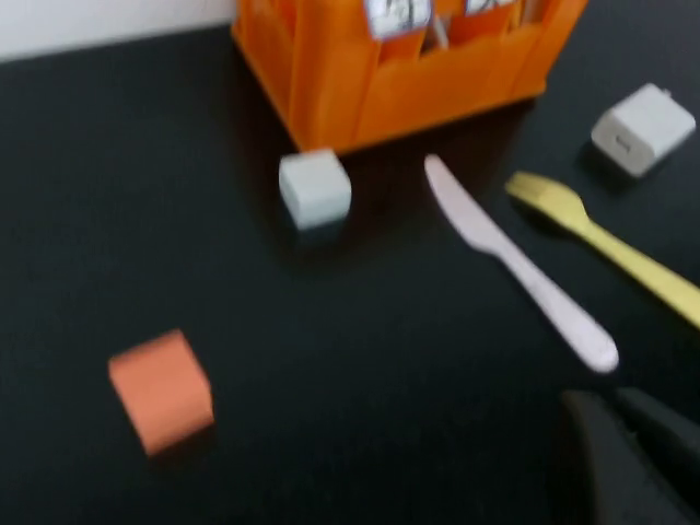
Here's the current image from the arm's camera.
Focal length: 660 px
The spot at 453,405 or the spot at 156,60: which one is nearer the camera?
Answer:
the spot at 453,405
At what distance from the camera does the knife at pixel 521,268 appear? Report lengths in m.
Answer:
~0.427 m
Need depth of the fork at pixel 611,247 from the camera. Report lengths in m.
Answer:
~0.444 m
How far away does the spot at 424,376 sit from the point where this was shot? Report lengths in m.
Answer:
~0.380 m
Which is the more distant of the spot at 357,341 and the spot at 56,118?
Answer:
the spot at 56,118
